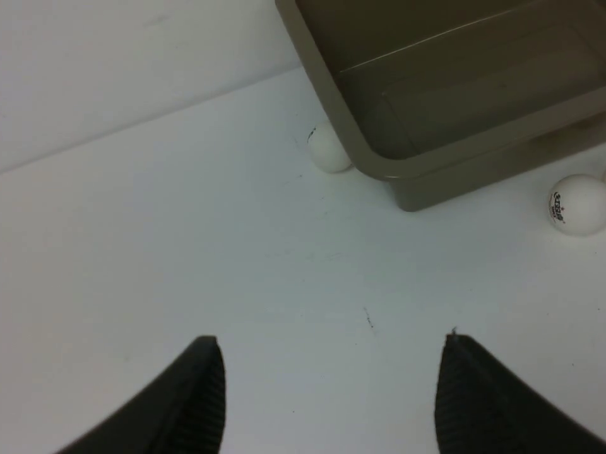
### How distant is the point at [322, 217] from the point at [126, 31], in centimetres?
21.3 cm

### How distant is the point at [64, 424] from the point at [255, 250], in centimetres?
17.3 cm

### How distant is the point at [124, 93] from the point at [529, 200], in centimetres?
34.5 cm

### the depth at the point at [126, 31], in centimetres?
45.7 cm

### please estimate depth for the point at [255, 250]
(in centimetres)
43.0 cm

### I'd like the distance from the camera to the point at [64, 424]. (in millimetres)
379 mm

